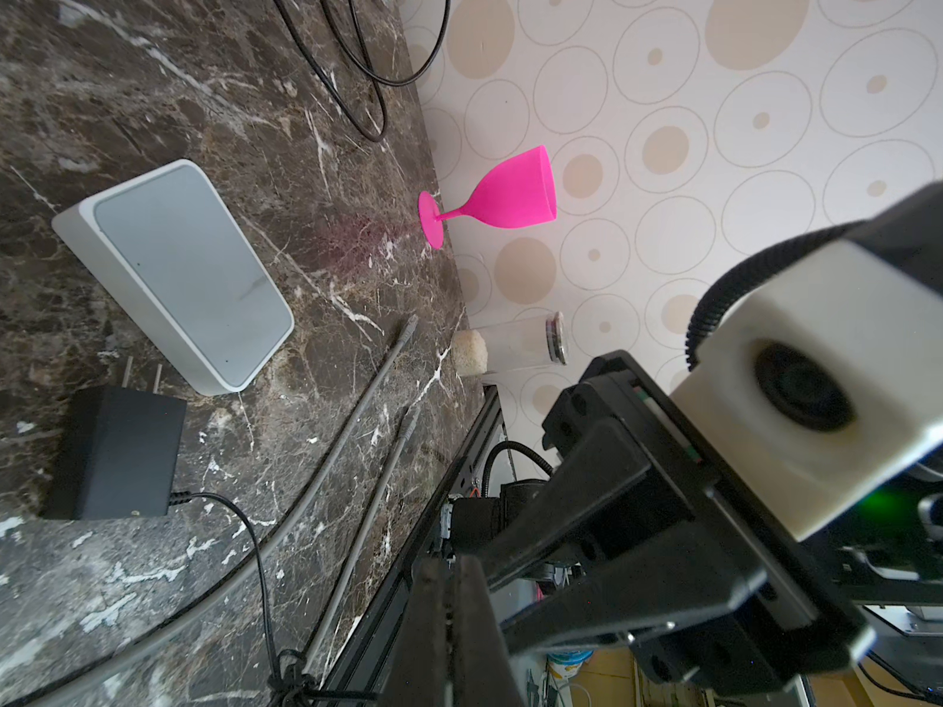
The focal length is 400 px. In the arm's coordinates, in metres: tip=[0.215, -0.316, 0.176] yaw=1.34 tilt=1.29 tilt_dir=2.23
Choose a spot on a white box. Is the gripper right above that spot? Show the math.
White box: pixel (172, 276)
Where the gripper would land: (56, 561)
Gap right in the image ≈ 0.000 m
Gap up in the image ≈ 0.116 m
Image right, in the arm's axes = (cos(yaw), sin(yaw)) = (cos(1.34), sin(1.34)) = (0.229, 0.973)
Image up, in the arm's axes = (-sin(yaw), cos(yaw)) = (-0.973, 0.229)
Move = gap right * image right + gap up * image up = 0.000 * (0.229, 0.973) + 0.116 * (-0.973, 0.229) = (-0.113, 0.027) m
New position = tip + move = (0.215, -0.316) + (-0.113, 0.027) = (0.102, -0.289) m
Length of the move = sqrt((-0.113)^2 + 0.027^2) = 0.116 m
Lined up (within 0.02 m)? 0.116 >= 0.02, so no
